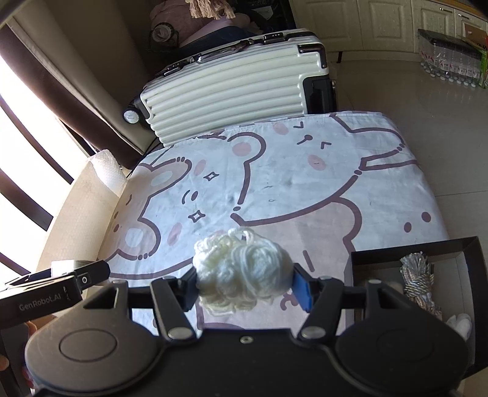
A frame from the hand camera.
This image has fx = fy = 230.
- Which one would leave less free room on a small plate if set down on it, the cream ribbed suitcase @ (273, 75) or the white yarn ball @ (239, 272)?
= the cream ribbed suitcase
- If a lid made to fit the white yarn ball were put over the cream ribbed suitcase @ (273, 75), would it be too small?
= yes
